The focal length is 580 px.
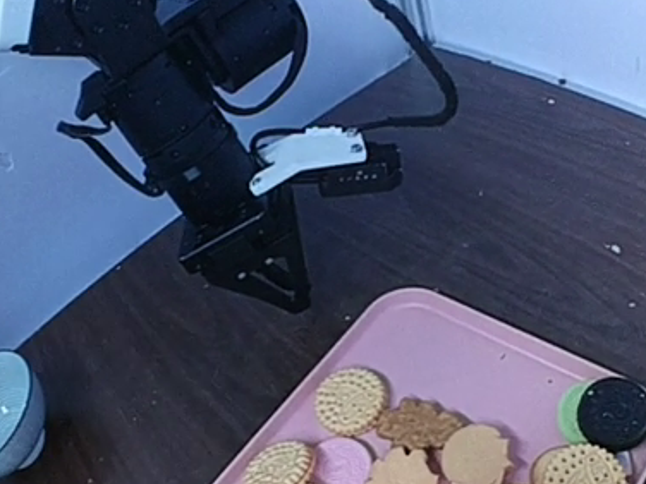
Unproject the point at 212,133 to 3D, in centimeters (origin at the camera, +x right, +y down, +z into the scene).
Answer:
(-6.5, -6.4, 33.4)

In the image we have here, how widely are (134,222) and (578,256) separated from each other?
44.9 centimetres

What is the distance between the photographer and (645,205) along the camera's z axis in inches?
16.72

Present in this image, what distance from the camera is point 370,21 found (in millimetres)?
695

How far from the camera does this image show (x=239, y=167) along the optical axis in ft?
1.148

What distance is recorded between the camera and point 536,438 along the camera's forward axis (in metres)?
0.318

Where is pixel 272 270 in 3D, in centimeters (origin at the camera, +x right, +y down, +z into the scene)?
(-3.5, 2.0, 40.7)

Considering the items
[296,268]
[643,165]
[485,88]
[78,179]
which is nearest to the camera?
[296,268]

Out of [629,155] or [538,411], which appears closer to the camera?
[538,411]

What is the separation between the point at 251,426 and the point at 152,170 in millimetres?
182

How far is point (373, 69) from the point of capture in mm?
733

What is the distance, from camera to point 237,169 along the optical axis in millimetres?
349

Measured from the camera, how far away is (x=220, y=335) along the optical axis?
0.455 metres

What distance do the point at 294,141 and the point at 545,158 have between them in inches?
9.93

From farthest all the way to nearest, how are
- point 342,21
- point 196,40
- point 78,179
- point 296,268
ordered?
1. point 342,21
2. point 78,179
3. point 296,268
4. point 196,40

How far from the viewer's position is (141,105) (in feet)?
1.012

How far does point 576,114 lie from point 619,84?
0.069 meters

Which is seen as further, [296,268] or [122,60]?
[296,268]

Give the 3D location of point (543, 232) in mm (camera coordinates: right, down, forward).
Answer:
(172, -9, 435)

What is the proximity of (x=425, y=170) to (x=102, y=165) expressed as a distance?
1.061ft

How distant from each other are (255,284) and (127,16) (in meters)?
0.194

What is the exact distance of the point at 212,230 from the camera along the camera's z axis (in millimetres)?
348

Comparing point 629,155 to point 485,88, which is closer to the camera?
point 629,155
